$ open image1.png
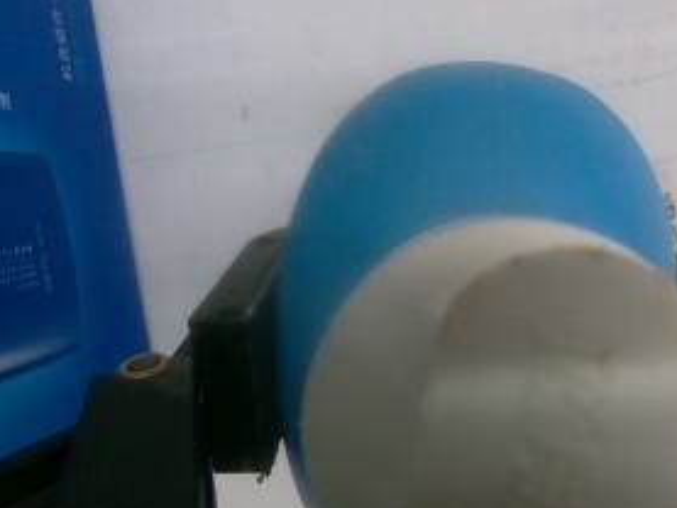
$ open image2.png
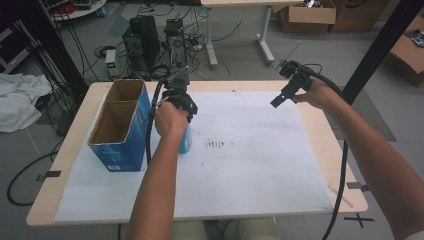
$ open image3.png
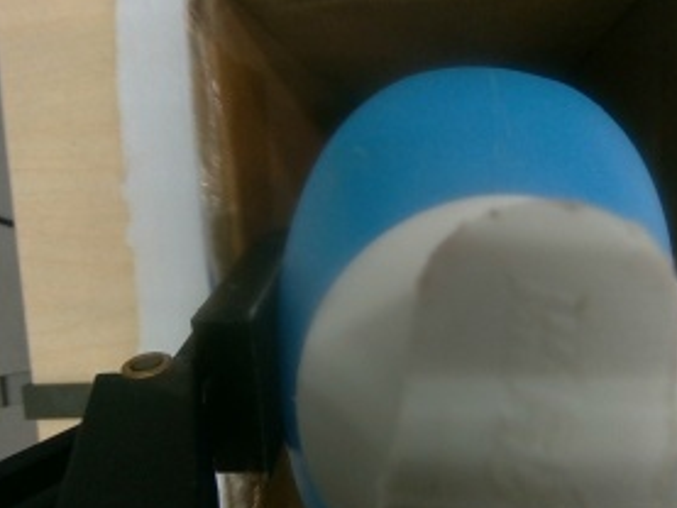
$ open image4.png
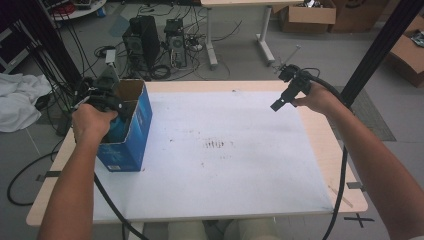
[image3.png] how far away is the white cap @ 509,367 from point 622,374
0.5 inches
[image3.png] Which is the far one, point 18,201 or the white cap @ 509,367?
point 18,201
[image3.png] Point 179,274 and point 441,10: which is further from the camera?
point 179,274
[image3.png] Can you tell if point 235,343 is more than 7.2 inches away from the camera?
nope
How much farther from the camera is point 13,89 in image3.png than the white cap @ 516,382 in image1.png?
10.6 inches
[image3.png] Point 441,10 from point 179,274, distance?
8.5 inches
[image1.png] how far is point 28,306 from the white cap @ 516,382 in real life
6.5 inches
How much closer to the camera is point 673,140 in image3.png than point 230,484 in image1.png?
5.8 inches
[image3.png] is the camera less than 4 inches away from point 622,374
yep
